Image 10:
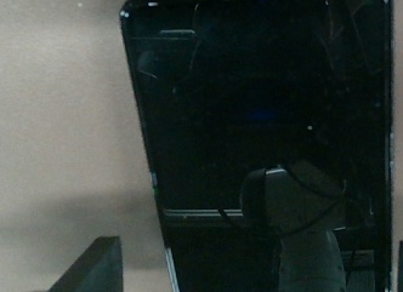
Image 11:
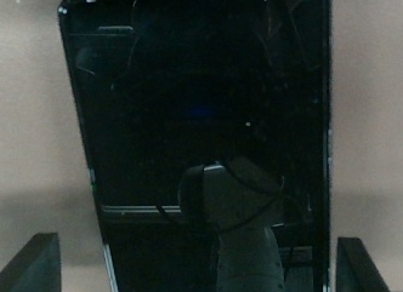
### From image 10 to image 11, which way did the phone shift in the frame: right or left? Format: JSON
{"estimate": "left"}

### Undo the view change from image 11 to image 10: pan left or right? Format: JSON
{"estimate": "right"}

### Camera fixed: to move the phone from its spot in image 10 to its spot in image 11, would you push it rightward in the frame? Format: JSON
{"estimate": "no"}

